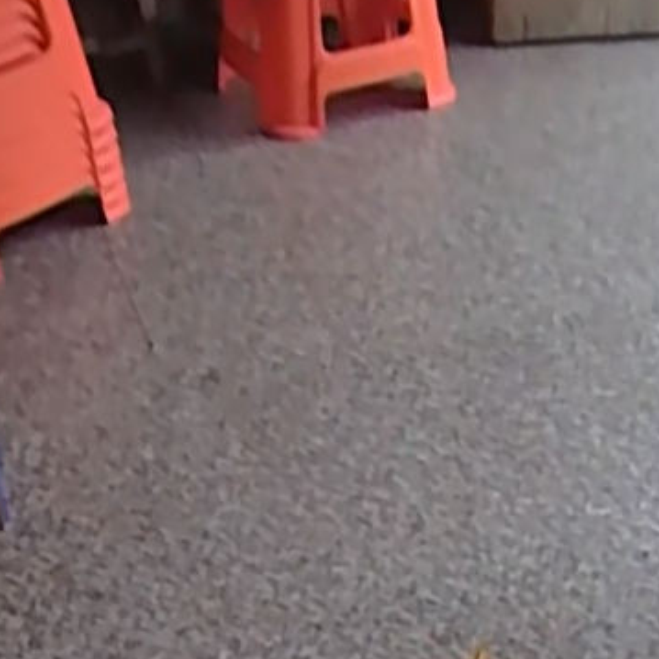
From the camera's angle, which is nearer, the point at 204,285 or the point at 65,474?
the point at 65,474

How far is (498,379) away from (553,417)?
9.0 centimetres

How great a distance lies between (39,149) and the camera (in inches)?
61.28

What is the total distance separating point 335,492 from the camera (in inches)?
46.55

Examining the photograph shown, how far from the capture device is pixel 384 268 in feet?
4.855

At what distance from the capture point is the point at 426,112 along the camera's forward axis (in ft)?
5.699

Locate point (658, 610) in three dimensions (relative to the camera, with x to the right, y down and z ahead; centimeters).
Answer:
(28.3, 24.1, 102.9)

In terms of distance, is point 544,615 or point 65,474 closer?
point 544,615

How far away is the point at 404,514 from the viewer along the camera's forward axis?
1.136 meters

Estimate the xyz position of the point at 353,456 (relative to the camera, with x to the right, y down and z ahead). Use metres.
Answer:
(0.024, 0.126, 1.210)

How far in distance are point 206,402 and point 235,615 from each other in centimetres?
30.3

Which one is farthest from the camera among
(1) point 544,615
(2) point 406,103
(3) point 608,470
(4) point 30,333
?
(2) point 406,103

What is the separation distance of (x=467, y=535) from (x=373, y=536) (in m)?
0.087

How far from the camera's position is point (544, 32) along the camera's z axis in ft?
6.601

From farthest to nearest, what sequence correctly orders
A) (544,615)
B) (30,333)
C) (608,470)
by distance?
1. (30,333)
2. (608,470)
3. (544,615)

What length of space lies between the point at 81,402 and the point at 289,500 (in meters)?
0.280

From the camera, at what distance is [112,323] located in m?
1.417

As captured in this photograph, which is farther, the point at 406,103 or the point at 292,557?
the point at 406,103

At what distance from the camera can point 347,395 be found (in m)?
1.284

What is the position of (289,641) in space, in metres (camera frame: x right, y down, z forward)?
(-0.034, 0.263, 1.018)

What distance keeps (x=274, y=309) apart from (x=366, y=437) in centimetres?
24.3

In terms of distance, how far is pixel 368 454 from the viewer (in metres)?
1.209

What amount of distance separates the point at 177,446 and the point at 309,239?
0.400 metres
